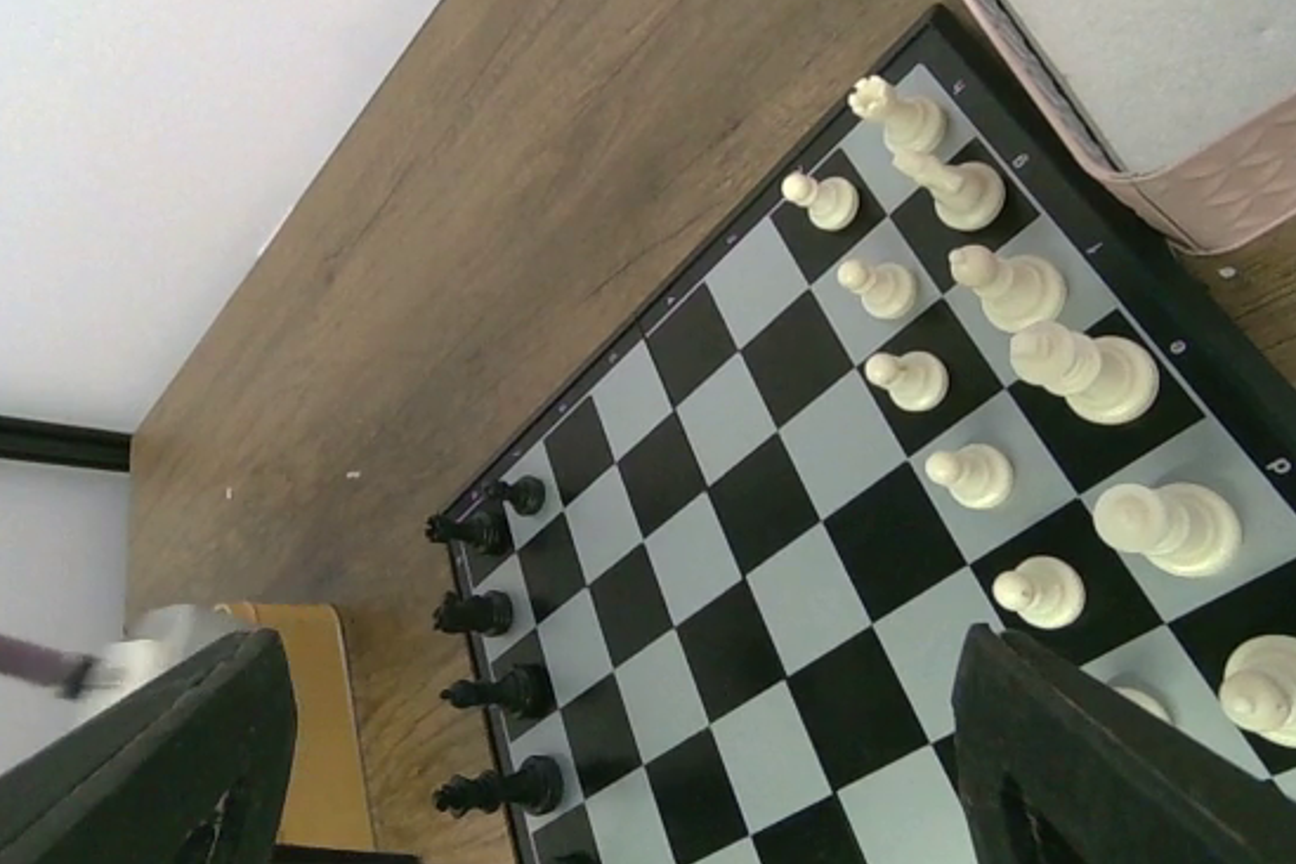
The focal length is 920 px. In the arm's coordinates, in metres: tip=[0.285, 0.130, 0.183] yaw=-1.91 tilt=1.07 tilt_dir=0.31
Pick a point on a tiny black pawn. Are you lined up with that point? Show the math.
Tiny black pawn: at (482, 612)
Going straight down, the gripper lands at: (1165, 685)
Offset right in the picture ≈ -0.229 m
Offset up in the picture ≈ 0.025 m
Picture right, in the arm's axes = (cos(yaw), sin(yaw)) = (cos(-1.91), sin(-1.91)) = (-0.333, -0.943)
Picture up, in the arm's axes = (-sin(yaw), cos(yaw)) = (0.943, -0.333)
Move = offset right × picture right + offset up × picture up = -0.229 × (-0.333, -0.943) + 0.025 × (0.943, -0.333) = (0.100, 0.208) m
Goal = tip + move = (0.285, 0.130) + (0.100, 0.208) = (0.385, 0.338) m
Distance to move = √(0.100² + 0.208²) = 0.231 m
Lined up (within 0.02 m)? 0.231 ≥ 0.02, so no
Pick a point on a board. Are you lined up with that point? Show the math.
Board: at (744, 584)
Going straight down, the gripper lands at: (1165, 685)
Offset right in the picture ≈ -0.111 m
Offset up in the picture ≈ 0.029 m
Picture right, in the arm's axes = (cos(yaw), sin(yaw)) = (cos(-1.91), sin(-1.91)) = (-0.333, -0.943)
Picture up, in the arm's axes = (-sin(yaw), cos(yaw)) = (0.943, -0.333)
Move = offset right × picture right + offset up × picture up = -0.111 × (-0.333, -0.943) + 0.029 × (0.943, -0.333) = (0.064, 0.095) m
Goal = tip + move = (0.285, 0.130) + (0.064, 0.095) = (0.349, 0.225) m
Distance to move = √(0.064² + 0.095²) = 0.115 m
Lined up (within 0.02 m)? 0.115 ≥ 0.02, so no
